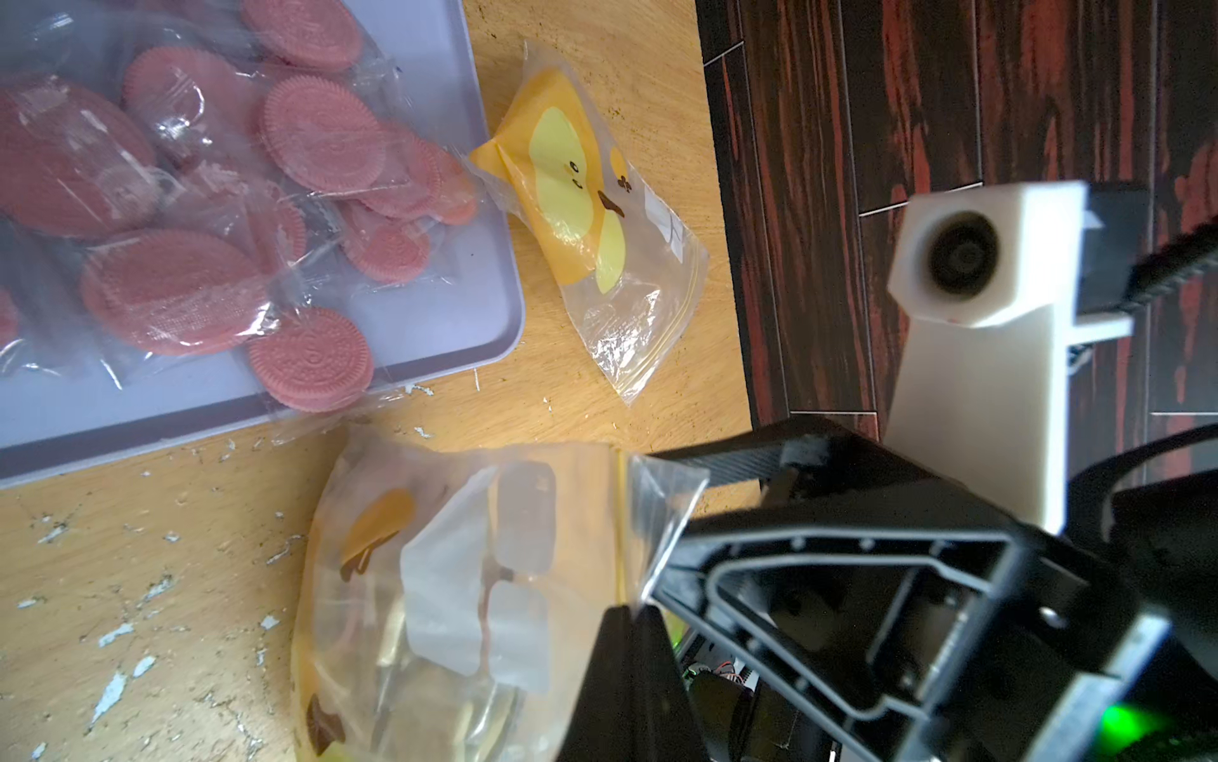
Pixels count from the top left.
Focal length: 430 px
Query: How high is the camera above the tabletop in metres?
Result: 0.247 m
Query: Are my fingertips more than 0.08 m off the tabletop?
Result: yes
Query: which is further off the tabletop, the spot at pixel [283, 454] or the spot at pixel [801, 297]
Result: the spot at pixel [801, 297]
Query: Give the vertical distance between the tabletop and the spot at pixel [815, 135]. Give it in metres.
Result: 0.105 m
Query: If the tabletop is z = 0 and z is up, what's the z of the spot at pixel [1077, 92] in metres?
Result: 0.319 m
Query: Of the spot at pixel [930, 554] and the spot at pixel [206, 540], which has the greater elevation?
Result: the spot at pixel [930, 554]
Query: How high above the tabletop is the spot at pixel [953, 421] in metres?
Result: 0.241 m
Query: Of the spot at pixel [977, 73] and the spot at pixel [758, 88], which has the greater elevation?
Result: the spot at pixel [977, 73]
